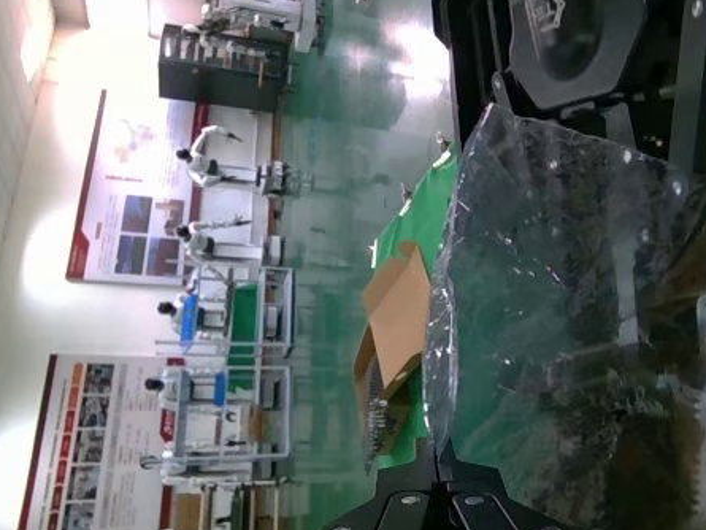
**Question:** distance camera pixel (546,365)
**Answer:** 0.16 m

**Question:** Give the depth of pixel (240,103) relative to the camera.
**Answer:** 8.09 m

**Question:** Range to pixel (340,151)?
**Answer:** 5.15 m

